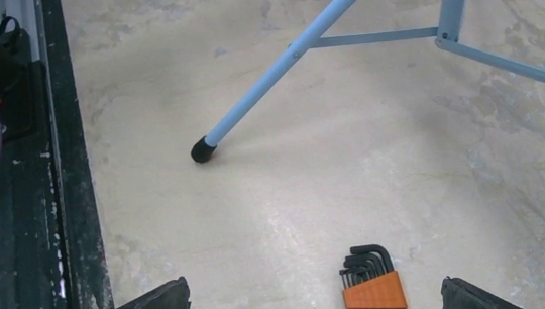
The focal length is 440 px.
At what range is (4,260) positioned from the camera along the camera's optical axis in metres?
0.44

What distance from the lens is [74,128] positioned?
53.3cm

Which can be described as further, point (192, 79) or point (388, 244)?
point (192, 79)

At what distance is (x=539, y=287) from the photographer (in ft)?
1.06

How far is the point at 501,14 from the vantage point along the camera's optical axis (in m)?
0.51

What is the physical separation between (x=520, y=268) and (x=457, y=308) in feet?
0.87

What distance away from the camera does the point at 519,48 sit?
0.47 metres

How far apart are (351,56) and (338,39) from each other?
0.13 meters

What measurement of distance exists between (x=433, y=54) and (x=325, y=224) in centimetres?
24.6

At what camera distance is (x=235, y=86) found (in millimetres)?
523

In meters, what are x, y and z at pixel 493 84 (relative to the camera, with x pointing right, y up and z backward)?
(0.237, 0.076, -0.452)

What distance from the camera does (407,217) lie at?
38.4cm

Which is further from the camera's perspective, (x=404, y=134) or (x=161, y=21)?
(x=161, y=21)

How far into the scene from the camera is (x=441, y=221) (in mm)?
375

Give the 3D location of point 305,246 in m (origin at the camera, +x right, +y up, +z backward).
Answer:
(0.030, -0.083, -0.388)

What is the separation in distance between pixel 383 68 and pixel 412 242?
0.707 ft

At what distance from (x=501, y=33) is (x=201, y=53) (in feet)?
1.19

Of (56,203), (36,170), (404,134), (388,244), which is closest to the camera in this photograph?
(388,244)

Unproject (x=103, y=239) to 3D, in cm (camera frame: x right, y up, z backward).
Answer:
(-16.1, -8.3, -43.6)

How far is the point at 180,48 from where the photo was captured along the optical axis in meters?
0.58

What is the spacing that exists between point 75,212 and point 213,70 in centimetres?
22.1

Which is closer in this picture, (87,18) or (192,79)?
(192,79)

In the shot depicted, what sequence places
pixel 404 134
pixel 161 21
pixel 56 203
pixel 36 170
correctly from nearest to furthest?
pixel 404 134, pixel 56 203, pixel 36 170, pixel 161 21
